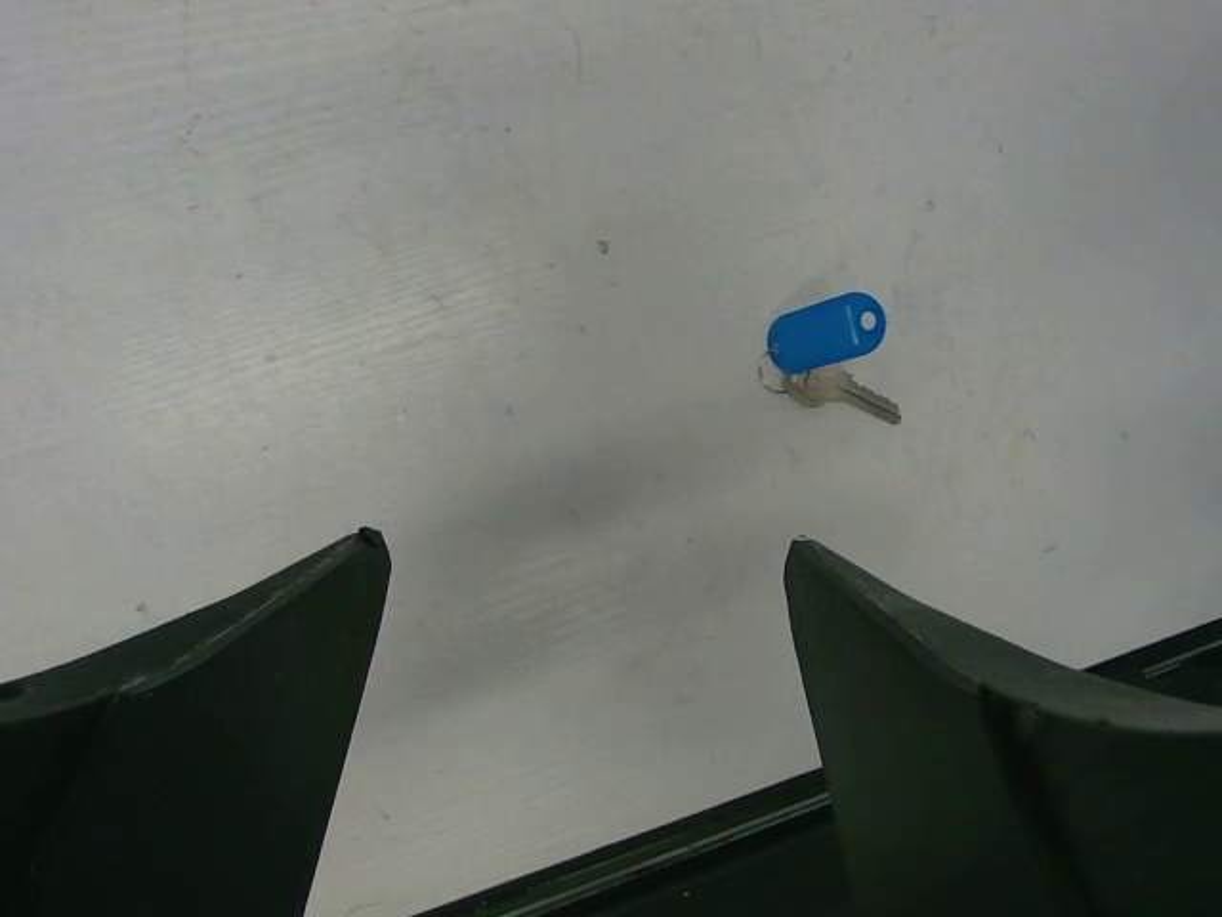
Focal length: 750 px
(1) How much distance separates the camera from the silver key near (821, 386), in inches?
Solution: The camera is 11.6 in from the silver key near (821, 386).
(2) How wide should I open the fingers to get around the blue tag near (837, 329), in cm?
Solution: Just about 2.1 cm.
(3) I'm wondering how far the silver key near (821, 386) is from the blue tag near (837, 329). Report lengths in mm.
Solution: approx 36 mm
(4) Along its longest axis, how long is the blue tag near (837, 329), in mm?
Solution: around 45 mm
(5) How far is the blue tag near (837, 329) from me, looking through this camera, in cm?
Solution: Roughly 26.2 cm.
